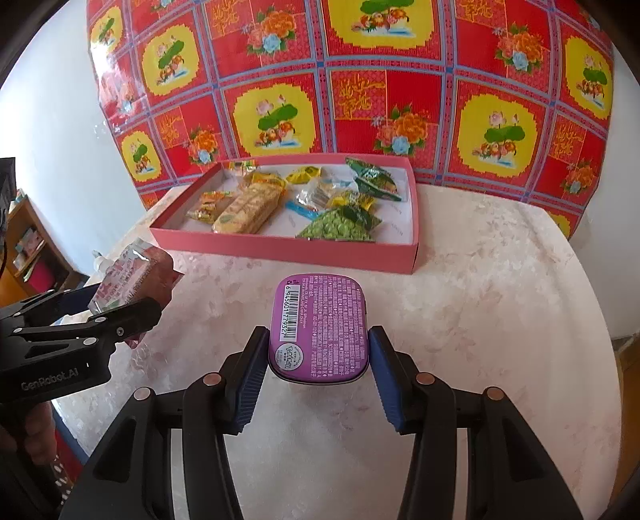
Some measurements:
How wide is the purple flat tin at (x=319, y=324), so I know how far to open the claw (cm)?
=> 4.7
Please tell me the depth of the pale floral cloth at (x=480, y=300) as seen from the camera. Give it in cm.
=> 16.3
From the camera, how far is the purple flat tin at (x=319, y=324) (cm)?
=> 11.4
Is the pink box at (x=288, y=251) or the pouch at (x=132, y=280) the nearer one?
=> pouch
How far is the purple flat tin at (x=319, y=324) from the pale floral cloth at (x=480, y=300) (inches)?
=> 5.3
